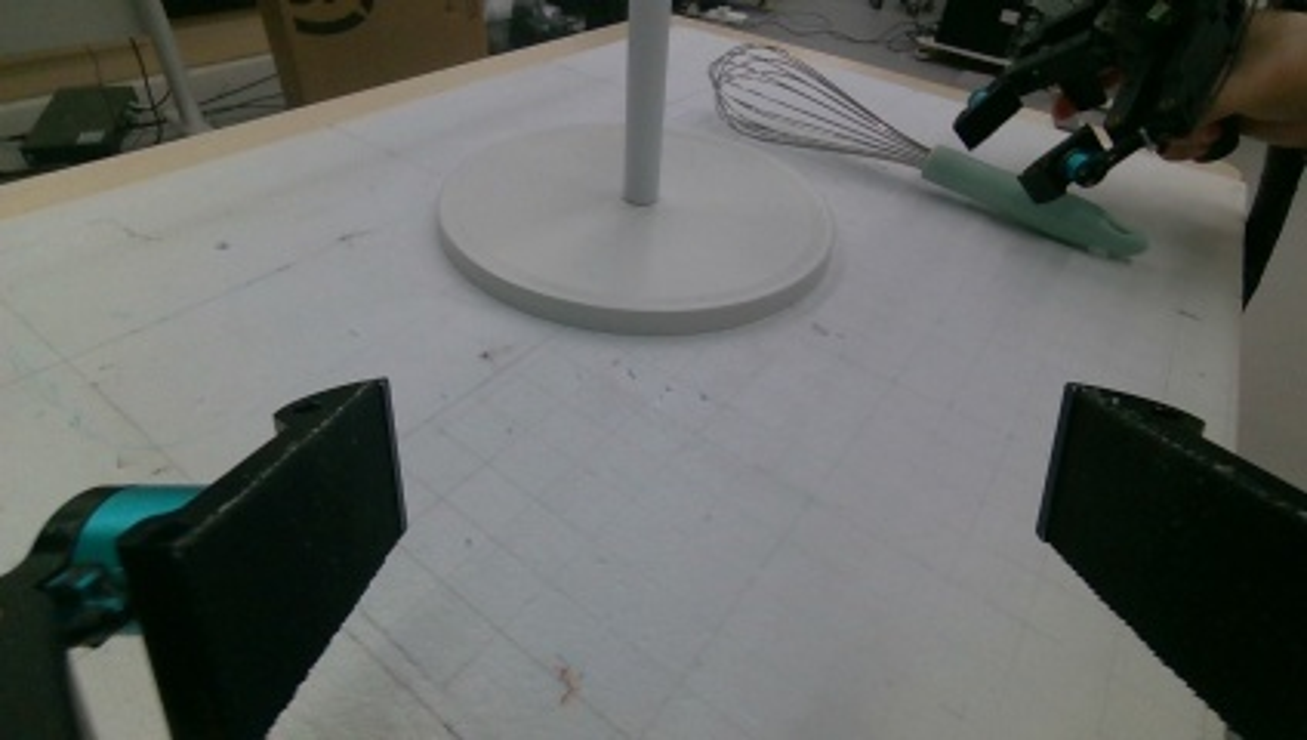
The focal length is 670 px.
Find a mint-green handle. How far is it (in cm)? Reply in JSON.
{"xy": [1068, 220], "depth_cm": 37.7}
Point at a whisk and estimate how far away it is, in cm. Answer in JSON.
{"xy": [781, 103], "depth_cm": 53.0}
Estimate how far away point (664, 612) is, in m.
0.191
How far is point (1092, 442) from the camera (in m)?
0.086
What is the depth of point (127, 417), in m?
0.229
